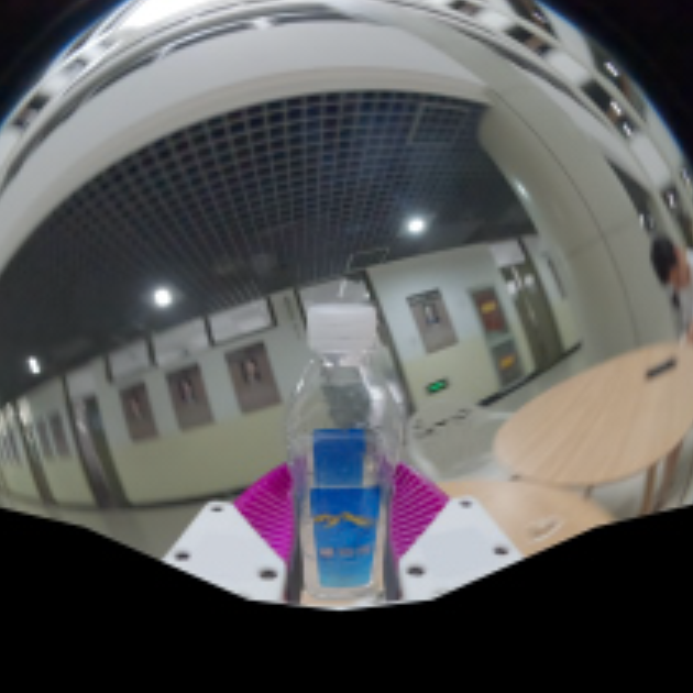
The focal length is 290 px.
### Estimate depth: the spot at (503, 259).
525 cm

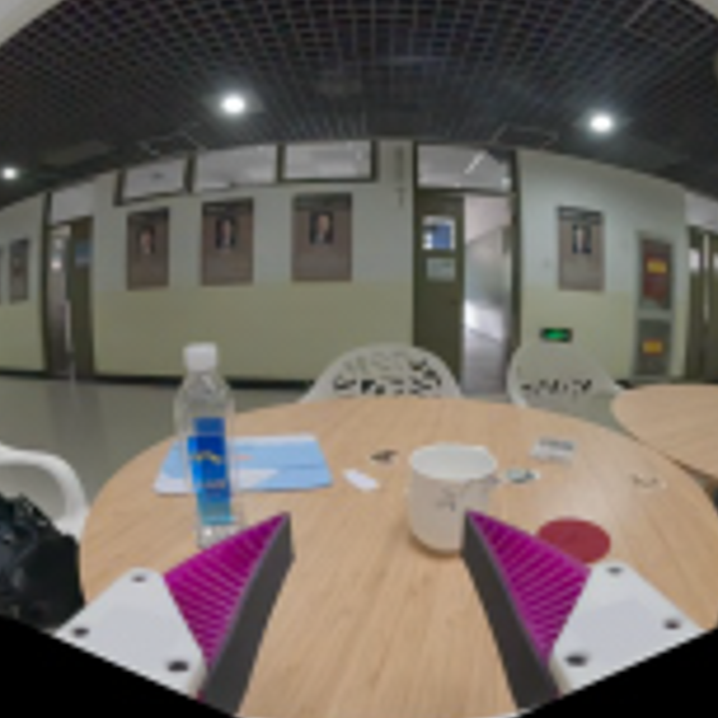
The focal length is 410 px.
### Estimate depth: the spot at (316, 283).
423 cm

